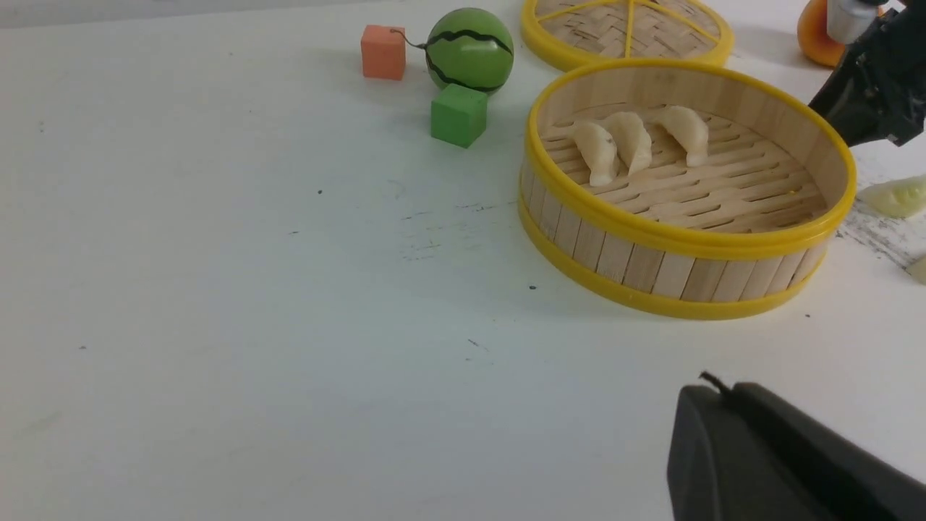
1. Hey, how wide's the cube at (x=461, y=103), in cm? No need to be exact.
Roughly 5 centimeters.
